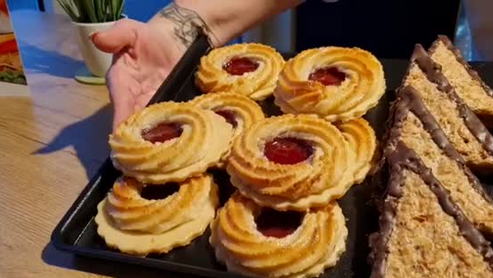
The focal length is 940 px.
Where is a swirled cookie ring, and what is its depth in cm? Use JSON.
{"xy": [293, 163], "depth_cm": 61.4}
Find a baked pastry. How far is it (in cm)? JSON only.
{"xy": [445, 254], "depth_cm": 54.1}
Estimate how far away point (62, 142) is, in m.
0.706
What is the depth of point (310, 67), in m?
0.701
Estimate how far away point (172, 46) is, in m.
0.750
